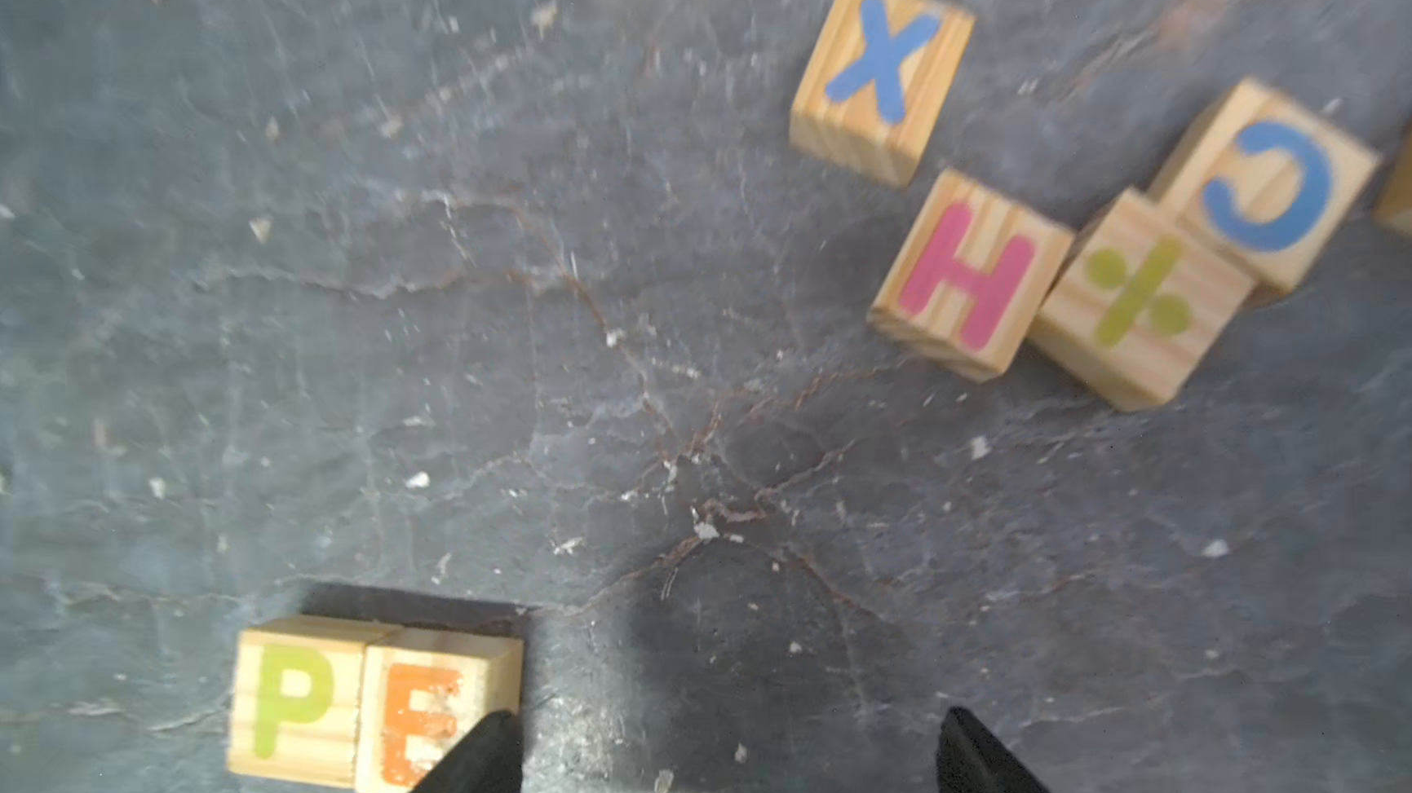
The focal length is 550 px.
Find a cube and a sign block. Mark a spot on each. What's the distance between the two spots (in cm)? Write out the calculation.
Cube: at (1263, 177), depth ~ 11.0 cm
Sign block: at (1144, 302), depth ~ 11.0 cm
Gap across the image ~ 3.4 cm
Depth gap = 11.0 - 11.0 = 0.0 cm
Distance = sqrt(gap across the image**2 + depth gap**2) = sqrt(3.4**2 + 0.0**2) = 3.4 cm
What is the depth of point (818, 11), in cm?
13.3
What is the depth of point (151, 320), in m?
0.144
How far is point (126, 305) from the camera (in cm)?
14.5
